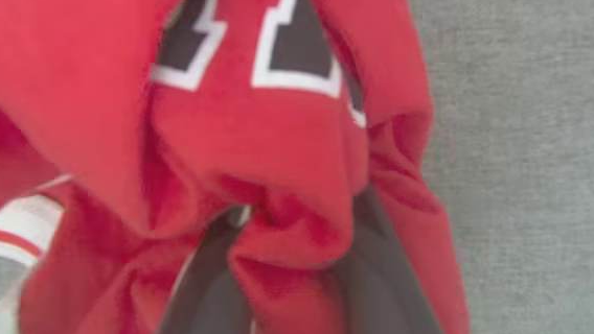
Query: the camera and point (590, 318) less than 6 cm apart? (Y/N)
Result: N
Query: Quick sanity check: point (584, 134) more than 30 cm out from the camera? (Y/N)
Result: N
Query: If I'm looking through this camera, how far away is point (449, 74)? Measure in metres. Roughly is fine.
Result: It's roughly 0.14 m from the lens.
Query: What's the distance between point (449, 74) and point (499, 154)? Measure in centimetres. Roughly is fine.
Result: roughly 3 cm
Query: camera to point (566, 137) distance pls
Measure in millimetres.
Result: Roughly 138 mm from the viewpoint.
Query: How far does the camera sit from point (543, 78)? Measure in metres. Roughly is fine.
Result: Point (543, 78) sits about 0.14 m away.
